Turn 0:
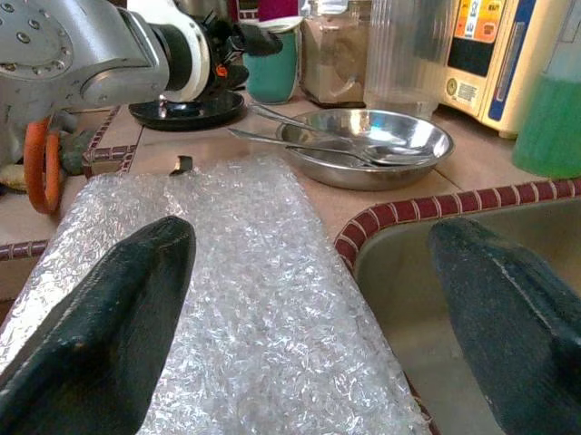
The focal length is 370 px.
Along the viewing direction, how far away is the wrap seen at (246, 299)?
0.175 meters
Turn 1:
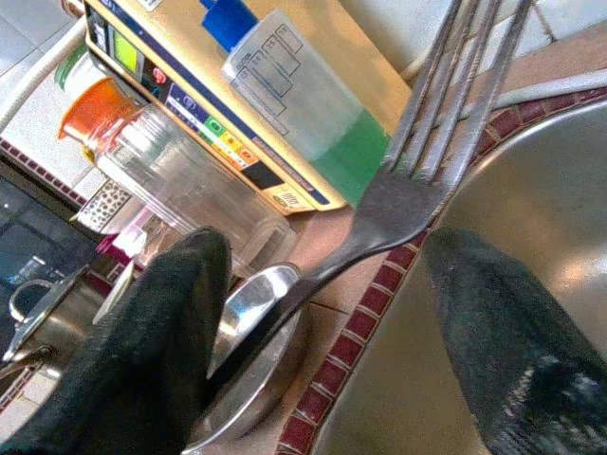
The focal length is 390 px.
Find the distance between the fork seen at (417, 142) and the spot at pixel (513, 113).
0.191 meters
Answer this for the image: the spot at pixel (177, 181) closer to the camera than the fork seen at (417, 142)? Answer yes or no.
No
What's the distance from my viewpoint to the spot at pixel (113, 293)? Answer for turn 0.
0.062 meters
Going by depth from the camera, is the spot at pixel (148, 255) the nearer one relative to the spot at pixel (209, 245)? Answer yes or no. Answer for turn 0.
Yes
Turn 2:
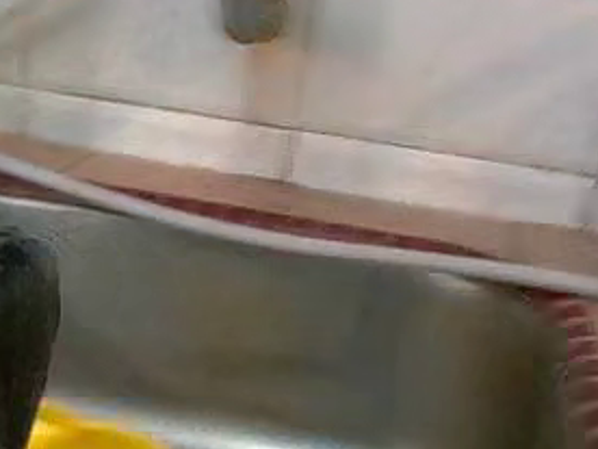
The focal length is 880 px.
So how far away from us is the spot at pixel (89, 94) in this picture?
0.572 meters
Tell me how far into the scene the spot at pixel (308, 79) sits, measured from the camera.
0.550 meters
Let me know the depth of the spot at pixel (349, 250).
0.478 meters
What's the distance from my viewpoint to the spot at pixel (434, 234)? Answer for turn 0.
0.096 meters
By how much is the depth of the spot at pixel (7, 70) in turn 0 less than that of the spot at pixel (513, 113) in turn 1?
0.086 meters
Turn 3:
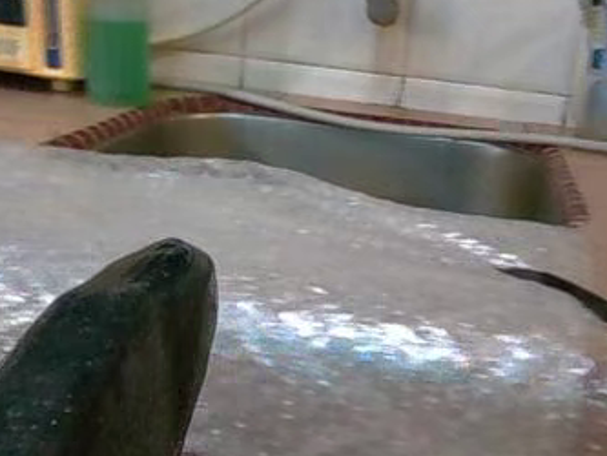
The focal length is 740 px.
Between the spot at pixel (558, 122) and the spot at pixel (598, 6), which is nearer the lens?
The spot at pixel (598, 6)
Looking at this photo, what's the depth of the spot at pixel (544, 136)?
0.711 meters
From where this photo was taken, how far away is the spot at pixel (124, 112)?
0.707 meters
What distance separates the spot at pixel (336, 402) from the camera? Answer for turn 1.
0.235 meters
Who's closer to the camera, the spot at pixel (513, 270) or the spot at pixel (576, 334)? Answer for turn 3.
The spot at pixel (576, 334)
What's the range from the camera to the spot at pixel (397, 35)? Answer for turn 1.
0.357 meters
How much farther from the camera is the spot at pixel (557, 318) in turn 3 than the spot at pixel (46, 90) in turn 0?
0.117 meters
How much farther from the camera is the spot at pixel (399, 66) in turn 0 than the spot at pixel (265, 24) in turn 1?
0.179 meters
